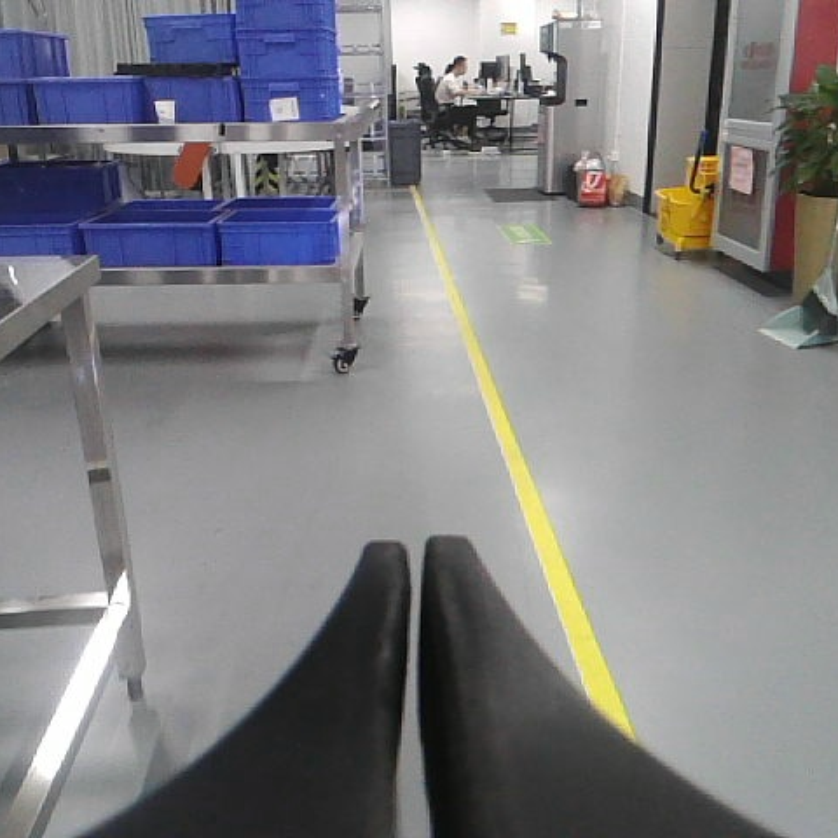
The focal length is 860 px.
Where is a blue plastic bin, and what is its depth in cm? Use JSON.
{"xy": [182, 39], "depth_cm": 294.6}
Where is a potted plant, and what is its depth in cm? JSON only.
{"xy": [814, 140], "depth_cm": 343.4}
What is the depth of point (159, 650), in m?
1.617
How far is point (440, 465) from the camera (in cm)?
235.9
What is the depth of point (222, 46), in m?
2.965
